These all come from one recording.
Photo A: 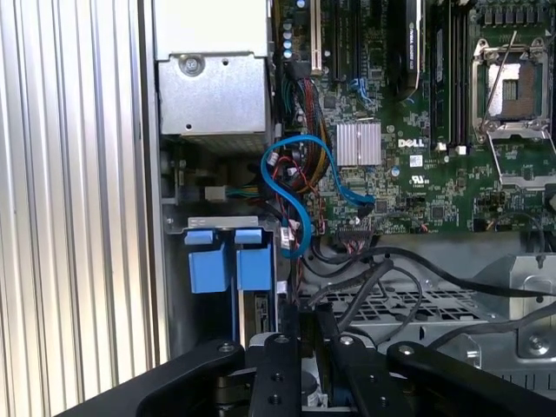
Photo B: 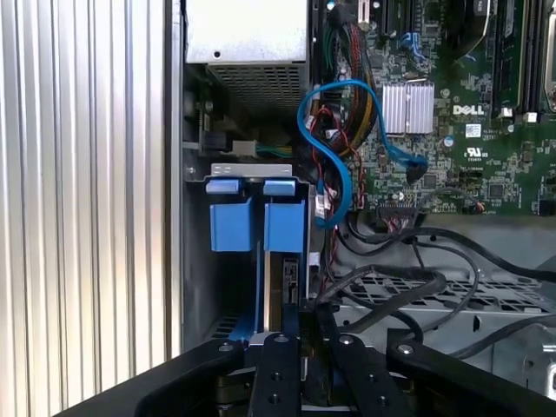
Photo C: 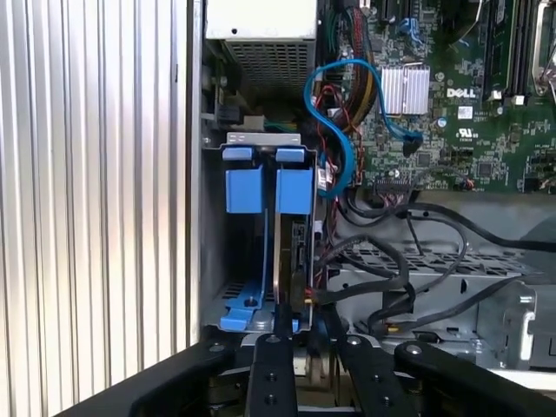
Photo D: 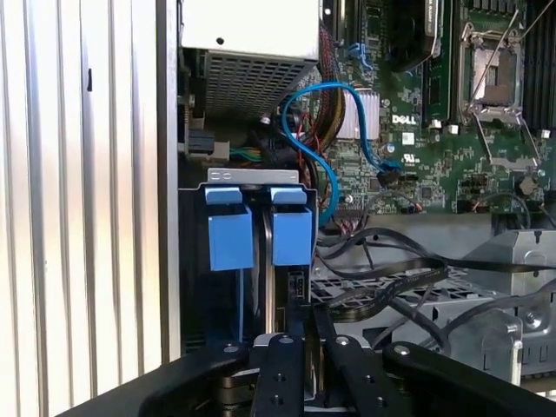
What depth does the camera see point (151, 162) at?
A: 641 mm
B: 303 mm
B
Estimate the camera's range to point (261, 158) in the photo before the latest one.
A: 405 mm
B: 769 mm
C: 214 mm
C
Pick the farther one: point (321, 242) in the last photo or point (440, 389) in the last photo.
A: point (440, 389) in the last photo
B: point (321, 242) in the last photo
B
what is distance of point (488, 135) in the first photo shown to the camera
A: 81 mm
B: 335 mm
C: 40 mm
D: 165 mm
B
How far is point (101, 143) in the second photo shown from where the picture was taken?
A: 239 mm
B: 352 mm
B
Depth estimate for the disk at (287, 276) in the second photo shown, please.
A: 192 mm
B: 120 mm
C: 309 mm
A
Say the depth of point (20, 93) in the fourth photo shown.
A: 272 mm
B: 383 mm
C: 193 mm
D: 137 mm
A
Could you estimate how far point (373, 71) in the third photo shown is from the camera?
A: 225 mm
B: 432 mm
A
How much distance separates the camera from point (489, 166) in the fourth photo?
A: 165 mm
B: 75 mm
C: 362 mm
C
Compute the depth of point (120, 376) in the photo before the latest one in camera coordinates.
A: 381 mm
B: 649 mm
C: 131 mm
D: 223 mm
A
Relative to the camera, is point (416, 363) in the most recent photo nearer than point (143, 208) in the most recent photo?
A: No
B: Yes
B
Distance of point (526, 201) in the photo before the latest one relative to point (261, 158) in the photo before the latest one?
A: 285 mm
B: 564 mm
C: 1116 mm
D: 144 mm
A
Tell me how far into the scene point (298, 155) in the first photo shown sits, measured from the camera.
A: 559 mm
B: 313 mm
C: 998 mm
B
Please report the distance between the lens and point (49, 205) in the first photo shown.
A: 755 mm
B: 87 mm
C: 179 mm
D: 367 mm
D
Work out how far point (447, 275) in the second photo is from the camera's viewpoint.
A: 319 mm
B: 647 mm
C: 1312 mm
A
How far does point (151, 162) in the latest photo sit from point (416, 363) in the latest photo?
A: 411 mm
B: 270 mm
B
